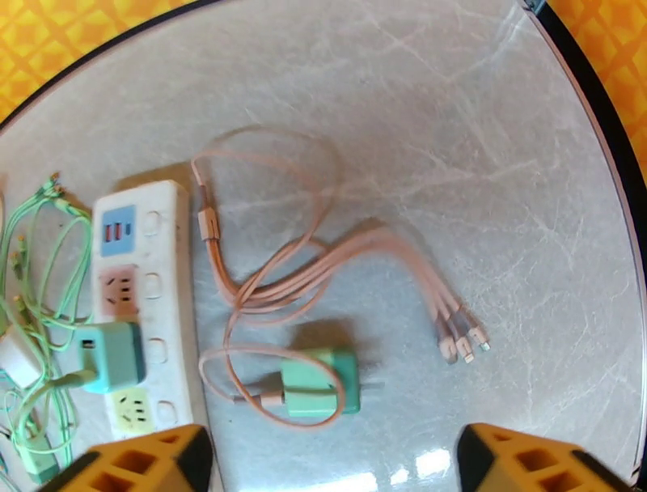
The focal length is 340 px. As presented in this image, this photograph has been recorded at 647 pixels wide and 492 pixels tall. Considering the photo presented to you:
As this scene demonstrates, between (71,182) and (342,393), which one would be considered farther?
(71,182)

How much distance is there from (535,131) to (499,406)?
231mm

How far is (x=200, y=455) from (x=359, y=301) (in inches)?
6.31

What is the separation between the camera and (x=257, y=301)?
0.745 ft

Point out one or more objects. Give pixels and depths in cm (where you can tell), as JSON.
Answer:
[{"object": "pink multi-head cable", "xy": [275, 283]}, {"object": "plug", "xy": [114, 356], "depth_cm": 15.9}, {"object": "loose green adapter", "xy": [319, 383], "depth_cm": 19.3}]

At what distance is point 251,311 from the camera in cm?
22.6

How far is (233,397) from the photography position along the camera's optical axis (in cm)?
22.0

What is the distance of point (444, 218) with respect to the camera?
23.3cm

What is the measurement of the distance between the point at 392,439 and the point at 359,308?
0.320 ft

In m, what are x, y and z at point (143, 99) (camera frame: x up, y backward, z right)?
(0.154, -0.249, -0.178)

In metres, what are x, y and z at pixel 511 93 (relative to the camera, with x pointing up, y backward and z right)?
(0.155, -0.246, 0.160)

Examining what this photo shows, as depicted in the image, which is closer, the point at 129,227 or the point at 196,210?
the point at 129,227

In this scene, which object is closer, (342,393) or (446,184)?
(342,393)

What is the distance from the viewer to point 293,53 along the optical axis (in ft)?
0.823

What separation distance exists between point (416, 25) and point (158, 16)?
293mm

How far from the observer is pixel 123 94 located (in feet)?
0.823

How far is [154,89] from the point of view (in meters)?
0.250

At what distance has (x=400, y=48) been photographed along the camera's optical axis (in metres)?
0.251
